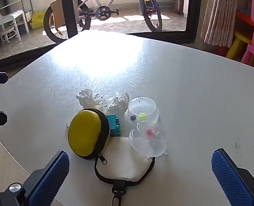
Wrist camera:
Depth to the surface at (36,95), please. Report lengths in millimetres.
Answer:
382
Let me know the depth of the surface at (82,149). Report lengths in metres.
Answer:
0.230
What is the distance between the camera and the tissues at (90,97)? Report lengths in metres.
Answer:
0.304
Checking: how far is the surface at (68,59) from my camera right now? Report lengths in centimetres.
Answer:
50.1
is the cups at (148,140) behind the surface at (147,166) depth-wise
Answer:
Yes.
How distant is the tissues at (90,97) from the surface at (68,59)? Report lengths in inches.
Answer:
10.3
